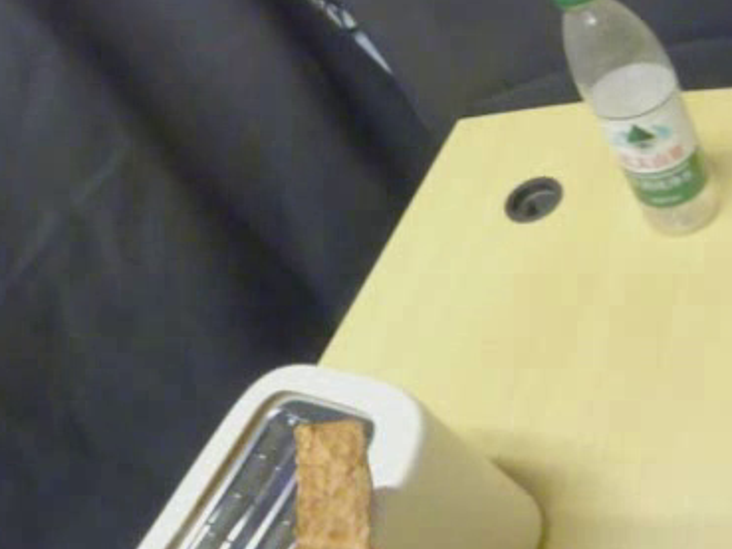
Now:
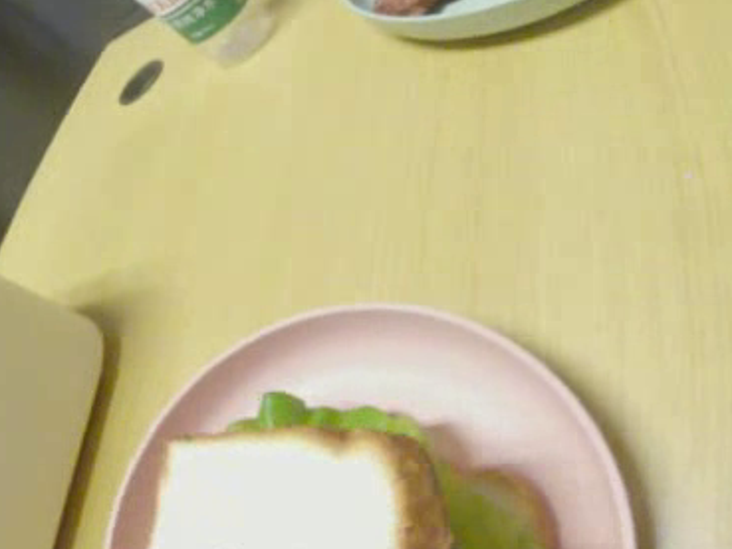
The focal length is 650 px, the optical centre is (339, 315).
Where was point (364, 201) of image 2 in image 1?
out of view
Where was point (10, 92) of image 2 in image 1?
[335, 140]
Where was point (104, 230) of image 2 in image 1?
[514, 378]
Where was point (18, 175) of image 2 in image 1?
[343, 244]
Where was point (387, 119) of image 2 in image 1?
out of view
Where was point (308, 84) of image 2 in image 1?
out of view
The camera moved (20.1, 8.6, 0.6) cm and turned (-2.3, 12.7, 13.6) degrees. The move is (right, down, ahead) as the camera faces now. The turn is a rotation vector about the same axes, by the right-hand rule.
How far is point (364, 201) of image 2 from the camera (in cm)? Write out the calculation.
In image 1: out of view, so can't triangulate
Depth by eye ≈ 30.1 cm
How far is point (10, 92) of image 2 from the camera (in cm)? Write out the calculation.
In image 1: (335, 140)
Lens distortion: too large to triangulate
Depth by eye ≈ 71.5 cm
